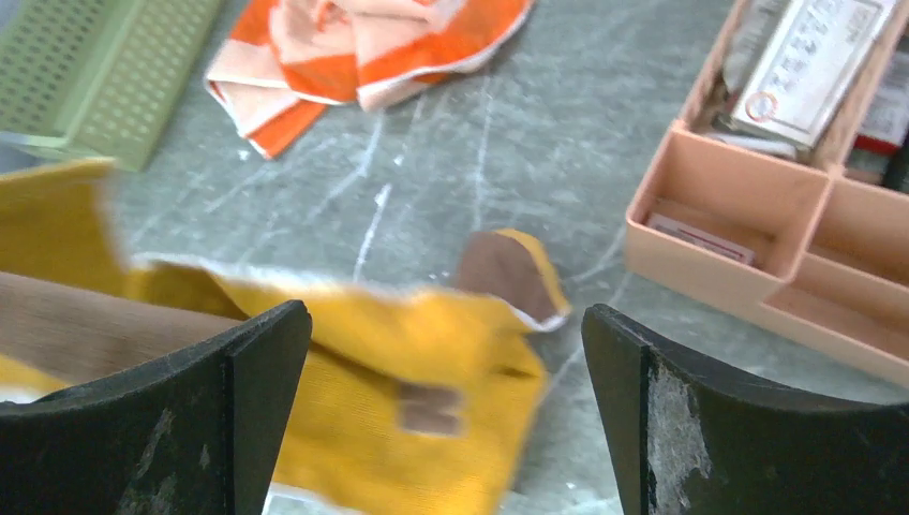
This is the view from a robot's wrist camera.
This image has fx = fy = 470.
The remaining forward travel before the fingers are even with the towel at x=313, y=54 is 33.7 centimetres.
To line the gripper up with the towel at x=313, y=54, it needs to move 13.4 centimetres to the left.
